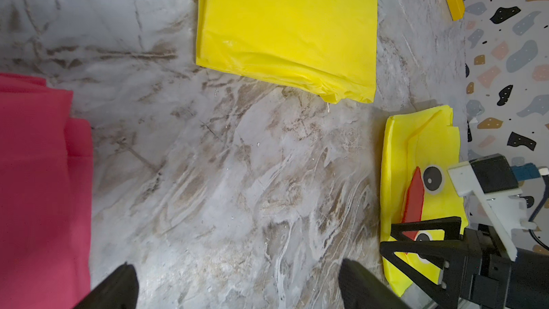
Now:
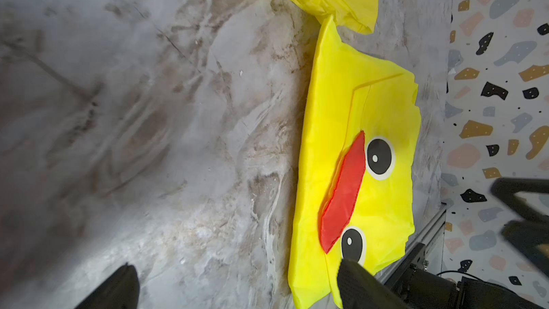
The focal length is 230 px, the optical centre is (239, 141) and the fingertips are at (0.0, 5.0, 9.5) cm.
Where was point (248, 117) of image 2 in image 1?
[263, 177]
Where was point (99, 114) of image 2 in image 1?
[162, 180]
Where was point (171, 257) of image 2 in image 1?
[201, 285]
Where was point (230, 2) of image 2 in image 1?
[250, 96]
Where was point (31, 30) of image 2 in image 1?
[130, 133]
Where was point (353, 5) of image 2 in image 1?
[351, 85]
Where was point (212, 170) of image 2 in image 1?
[234, 218]
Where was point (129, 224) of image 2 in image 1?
[174, 257]
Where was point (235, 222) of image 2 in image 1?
[251, 260]
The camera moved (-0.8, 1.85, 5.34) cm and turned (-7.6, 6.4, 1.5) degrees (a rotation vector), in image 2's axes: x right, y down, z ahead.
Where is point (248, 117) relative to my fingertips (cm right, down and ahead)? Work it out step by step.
In image 1: (263, 177)
Lens distortion: small, but non-square pixels can throw off triangulation
Estimated depth ≈ 16.4 cm
Right of the camera = (x - centre x) × depth / focal length = (248 - 239) × 16.4 / 230 = 0.6 cm
Down from the camera = (y - centre y) × depth / focal length = (117 - 141) × 16.4 / 230 = -1.7 cm
From the fingertips = (right, down, depth) - fingertips = (0.6, -1.7, 16.4) - (0.0, 5.0, 9.5) = (0.6, -6.7, 6.9) cm
Between the fingers? no
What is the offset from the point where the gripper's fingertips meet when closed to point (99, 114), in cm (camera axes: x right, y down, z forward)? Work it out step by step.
In image 1: (162, 180)
Lens distortion: small, but non-square pixels can throw off triangulation
Estimated depth ≈ 10.8 cm
Right of the camera = (x - centre x) × depth / focal length = (99 - 239) × 10.8 / 230 = -6.6 cm
Down from the camera = (y - centre y) × depth / focal length = (114 - 141) × 10.8 / 230 = -1.3 cm
From the fingertips = (right, down, depth) - fingertips = (-6.6, -1.3, 10.8) - (0.0, 5.0, 9.5) = (-6.6, -6.3, 1.3) cm
Between the fingers? no
